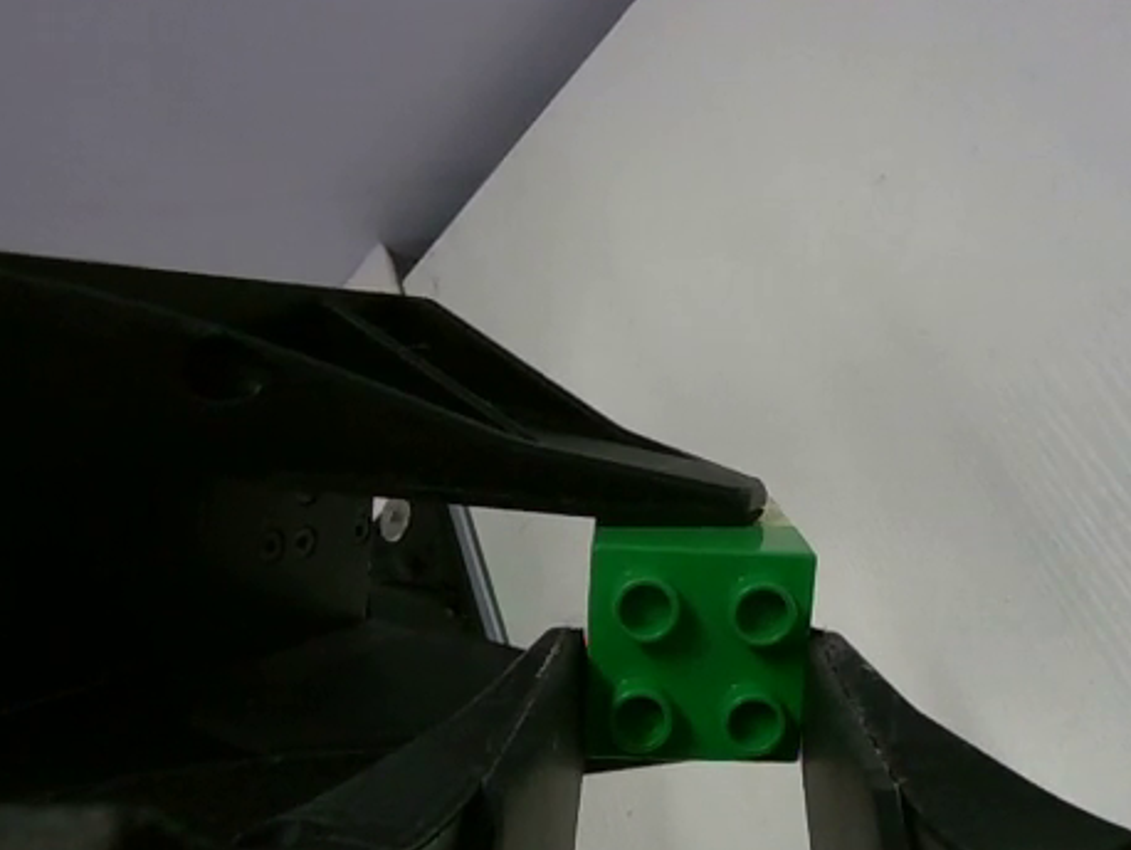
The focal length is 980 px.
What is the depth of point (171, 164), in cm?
58.7
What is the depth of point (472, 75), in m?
0.607
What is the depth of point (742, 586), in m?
0.133
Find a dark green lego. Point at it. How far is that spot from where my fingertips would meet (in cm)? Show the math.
Where the fingertips would meet: pixel (693, 649), depth ≈ 14.9 cm
Dark green lego: pixel (697, 621), depth ≈ 13.5 cm
Ahead = object depth - fingertip depth = 13.5 - 14.9 = -1.4 cm
Right of the fingertips ≈ 0.1 cm
Down from the fingertips ≈ -0.6 cm
Straight-line distance = √(ahead² + right² + down²) = √((-1.4)² + 0.1² + (-0.6)²) = 1.5 cm
